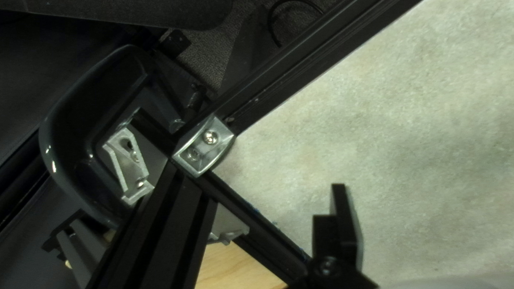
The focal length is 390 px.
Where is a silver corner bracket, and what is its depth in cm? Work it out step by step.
Pixel: (203, 146)
Endpoints: (182, 168), (224, 124)
Span in the image = √((224 − 182)² + (168 − 124)²) = 61 px
Actual span ≈ 3.5 cm
Depth = focal length × actual span / span in the image = 390 × 3.5 / 61 = 22.4 cm
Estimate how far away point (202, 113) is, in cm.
22.6
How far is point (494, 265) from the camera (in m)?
0.305
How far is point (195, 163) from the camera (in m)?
0.225
